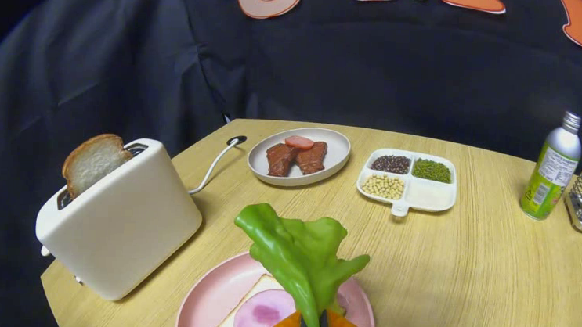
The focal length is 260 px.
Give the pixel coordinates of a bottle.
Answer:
[552, 167]

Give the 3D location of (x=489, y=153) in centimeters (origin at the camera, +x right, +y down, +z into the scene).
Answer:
(42.1, -4.8, 43.5)

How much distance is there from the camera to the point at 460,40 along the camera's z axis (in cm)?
42.5

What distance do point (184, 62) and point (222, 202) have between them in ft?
2.749

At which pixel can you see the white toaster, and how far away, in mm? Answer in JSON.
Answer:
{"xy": [121, 222], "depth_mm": 257}

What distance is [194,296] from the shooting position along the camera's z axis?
9.18 inches

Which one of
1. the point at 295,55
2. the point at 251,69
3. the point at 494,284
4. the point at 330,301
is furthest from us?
the point at 251,69

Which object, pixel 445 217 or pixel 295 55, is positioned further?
pixel 295 55

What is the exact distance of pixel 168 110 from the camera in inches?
38.69

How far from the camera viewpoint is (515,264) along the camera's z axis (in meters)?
0.208

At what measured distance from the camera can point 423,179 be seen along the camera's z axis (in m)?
0.376

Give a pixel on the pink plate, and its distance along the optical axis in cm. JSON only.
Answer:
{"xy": [198, 308], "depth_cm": 22.5}

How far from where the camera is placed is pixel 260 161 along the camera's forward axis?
0.538 m

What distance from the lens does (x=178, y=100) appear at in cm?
98.4

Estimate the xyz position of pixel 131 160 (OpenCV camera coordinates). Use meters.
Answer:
(-0.195, -0.014, 0.272)

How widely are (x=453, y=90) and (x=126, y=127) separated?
111.2 cm

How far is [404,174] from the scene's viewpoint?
1.291ft

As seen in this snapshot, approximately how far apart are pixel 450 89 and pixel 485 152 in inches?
7.68

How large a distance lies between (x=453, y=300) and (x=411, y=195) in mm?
188

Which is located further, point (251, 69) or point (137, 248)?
point (251, 69)

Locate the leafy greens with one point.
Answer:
[299, 253]
